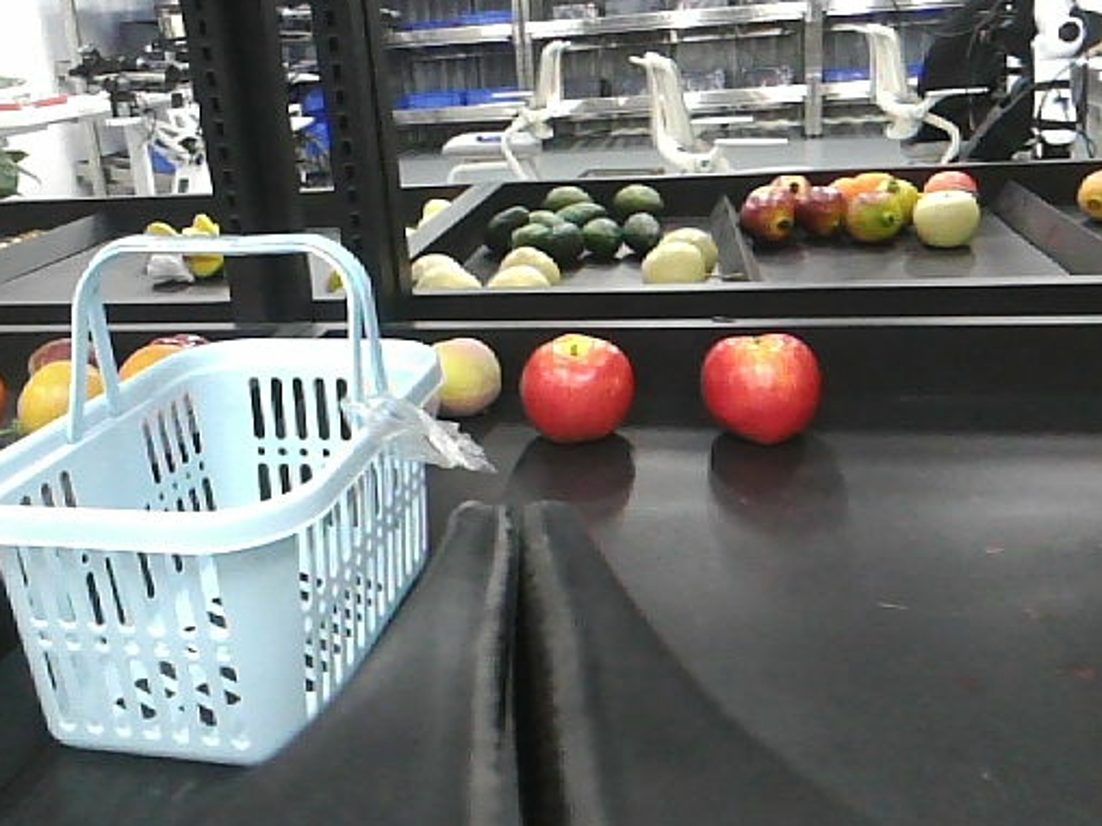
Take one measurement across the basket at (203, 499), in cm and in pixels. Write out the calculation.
True size ≈ 29.8 cm
Opposite edges: (57, 738), (352, 256)
Size in the image = sqrt((352 - 57)^2 + (738 - 256)^2) = 565 px
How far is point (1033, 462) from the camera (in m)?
0.825
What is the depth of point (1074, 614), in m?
0.627
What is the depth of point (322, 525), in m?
0.549
